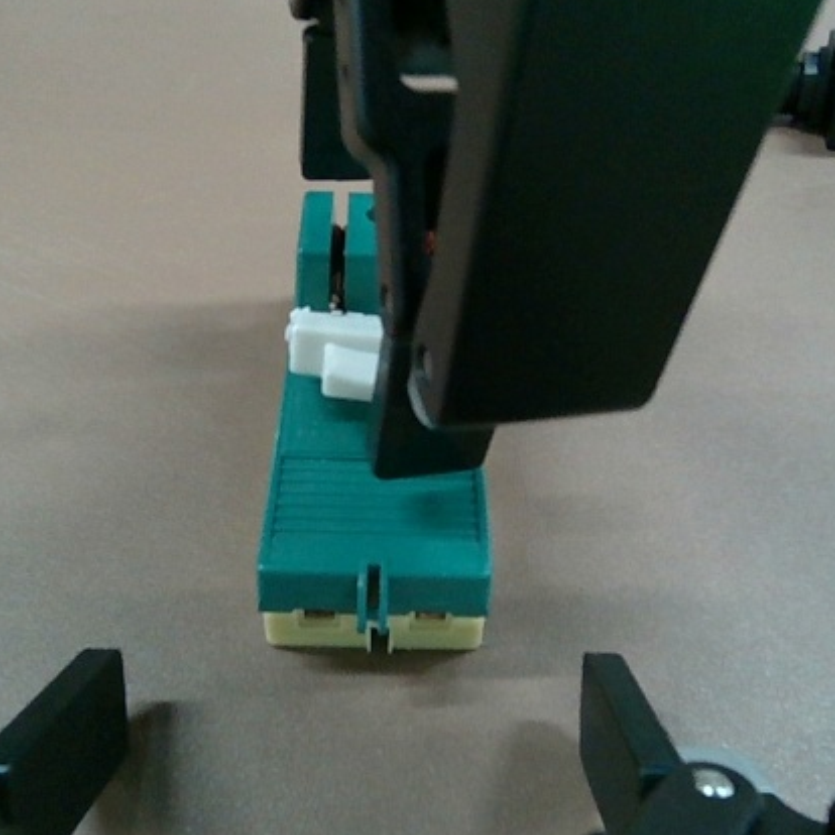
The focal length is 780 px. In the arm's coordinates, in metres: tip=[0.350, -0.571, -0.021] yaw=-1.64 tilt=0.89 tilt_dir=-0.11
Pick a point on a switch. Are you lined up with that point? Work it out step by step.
Switch: at (374, 515)
Where the gripper would land if lowered straight down: (354, 697)
Error right in the picture: about 0.003 m
Error up in the picture: about 0.017 m
Picture right, in the arm's axes = (cos(yaw), sin(yaw)) = (cos(-1.64), sin(-1.64)) = (-0.069, -0.998)
Picture up, in the arm's axes = (-sin(yaw), cos(yaw)) = (0.998, -0.069)
Move = error right * picture right + error up * picture up = 0.003 * (-0.069, -0.998) + 0.017 * (0.998, -0.069) = (0.017, -0.004) m
New position = tip + move = (0.350, -0.571) + (0.017, -0.004) = (0.367, -0.575) m
Length of the move = sqrt(0.017^2 + (-0.004)^2) = 0.017 m
Lined up (within 0.02 m)? 0.017 < 0.02, so yes
